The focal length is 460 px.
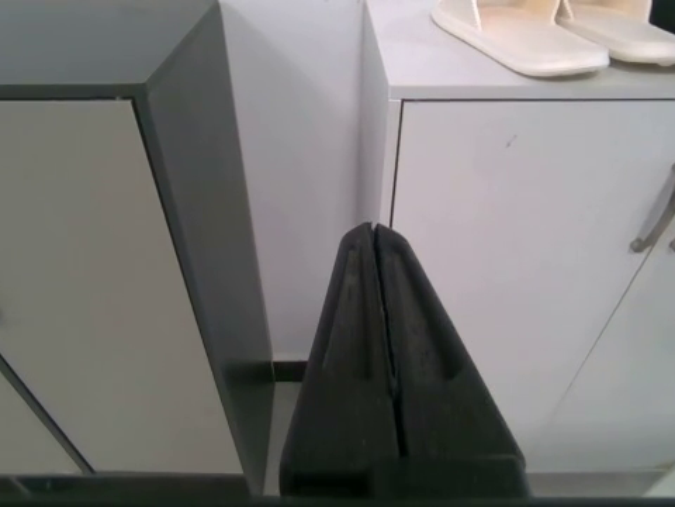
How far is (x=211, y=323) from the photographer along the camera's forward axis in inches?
16.56

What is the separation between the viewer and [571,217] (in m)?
0.34

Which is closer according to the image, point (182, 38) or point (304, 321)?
point (182, 38)

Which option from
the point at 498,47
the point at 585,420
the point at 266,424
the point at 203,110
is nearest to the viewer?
the point at 498,47

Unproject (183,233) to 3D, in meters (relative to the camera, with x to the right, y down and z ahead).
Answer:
(-0.117, -0.015, 0.344)

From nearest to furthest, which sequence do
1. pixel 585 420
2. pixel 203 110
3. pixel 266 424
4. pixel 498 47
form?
1. pixel 498 47
2. pixel 203 110
3. pixel 585 420
4. pixel 266 424

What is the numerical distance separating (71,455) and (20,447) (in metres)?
0.06

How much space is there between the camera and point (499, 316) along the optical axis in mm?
407

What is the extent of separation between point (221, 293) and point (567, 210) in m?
0.32

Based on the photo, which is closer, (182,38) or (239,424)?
(182,38)

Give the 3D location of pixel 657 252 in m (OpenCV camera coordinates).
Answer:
(0.255, 0.000, 0.363)

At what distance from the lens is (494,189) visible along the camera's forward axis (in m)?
0.32

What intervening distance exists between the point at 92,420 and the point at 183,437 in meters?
0.10

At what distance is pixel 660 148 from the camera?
0.31m

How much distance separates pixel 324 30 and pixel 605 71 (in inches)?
11.15

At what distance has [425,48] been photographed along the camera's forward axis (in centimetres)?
32.9

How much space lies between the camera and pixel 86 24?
1.268 ft

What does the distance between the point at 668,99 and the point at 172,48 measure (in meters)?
0.33

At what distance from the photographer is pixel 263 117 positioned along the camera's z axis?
53.1 cm

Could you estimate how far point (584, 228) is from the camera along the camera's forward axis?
1.133ft

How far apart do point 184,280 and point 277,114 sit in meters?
0.24

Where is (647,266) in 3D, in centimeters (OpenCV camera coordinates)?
(25.3, 1.1, 37.2)

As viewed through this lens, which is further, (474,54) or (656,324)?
(656,324)
